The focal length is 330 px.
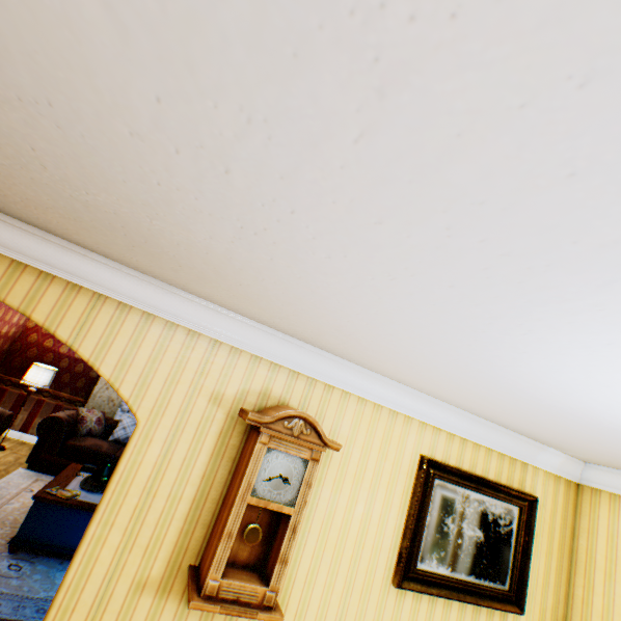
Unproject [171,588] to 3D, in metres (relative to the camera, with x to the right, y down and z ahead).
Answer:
(-0.87, 1.75, 2.09)

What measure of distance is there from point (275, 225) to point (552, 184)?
0.71 meters

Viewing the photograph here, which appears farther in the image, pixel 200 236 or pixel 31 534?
pixel 31 534

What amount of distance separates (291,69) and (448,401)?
9.31ft

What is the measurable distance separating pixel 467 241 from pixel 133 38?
31.1 inches

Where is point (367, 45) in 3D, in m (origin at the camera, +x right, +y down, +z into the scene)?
(0.08, -0.38, 0.48)

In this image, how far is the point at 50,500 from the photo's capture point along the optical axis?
422 cm

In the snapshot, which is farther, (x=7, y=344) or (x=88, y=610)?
(x=7, y=344)

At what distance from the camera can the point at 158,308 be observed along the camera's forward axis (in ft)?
7.56

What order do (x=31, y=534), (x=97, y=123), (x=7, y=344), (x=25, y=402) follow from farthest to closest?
(x=7, y=344) → (x=25, y=402) → (x=31, y=534) → (x=97, y=123)

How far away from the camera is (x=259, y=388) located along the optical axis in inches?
98.2

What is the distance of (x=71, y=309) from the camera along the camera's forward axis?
2.16m

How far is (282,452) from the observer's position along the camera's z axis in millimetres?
2174

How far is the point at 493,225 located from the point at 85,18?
871 millimetres

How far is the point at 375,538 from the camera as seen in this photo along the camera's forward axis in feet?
8.58

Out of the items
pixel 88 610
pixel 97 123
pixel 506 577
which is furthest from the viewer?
pixel 506 577

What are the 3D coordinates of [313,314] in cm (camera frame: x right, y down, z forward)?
(1, 2, 179)

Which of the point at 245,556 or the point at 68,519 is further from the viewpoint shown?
the point at 68,519

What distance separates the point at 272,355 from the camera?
2.53 meters

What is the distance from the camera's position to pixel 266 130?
69 cm

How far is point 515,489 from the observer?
3101 mm

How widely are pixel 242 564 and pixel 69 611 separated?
3.20ft

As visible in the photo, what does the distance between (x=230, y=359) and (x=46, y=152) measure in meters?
1.64
